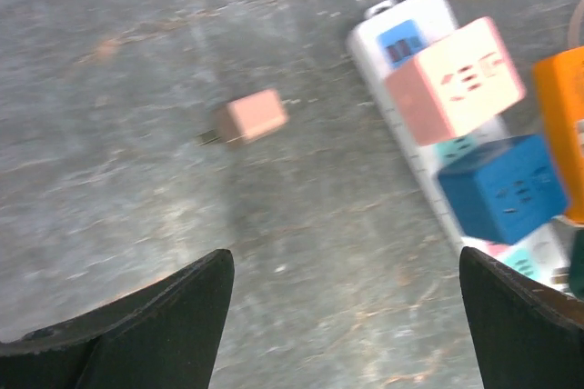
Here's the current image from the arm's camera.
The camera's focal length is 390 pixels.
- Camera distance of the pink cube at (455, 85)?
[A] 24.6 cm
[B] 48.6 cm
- A
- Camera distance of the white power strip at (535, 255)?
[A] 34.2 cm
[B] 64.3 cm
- A
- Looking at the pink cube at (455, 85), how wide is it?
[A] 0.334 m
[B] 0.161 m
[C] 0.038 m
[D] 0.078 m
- D
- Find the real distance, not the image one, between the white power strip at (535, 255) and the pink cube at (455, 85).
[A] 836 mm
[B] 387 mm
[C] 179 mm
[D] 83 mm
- C
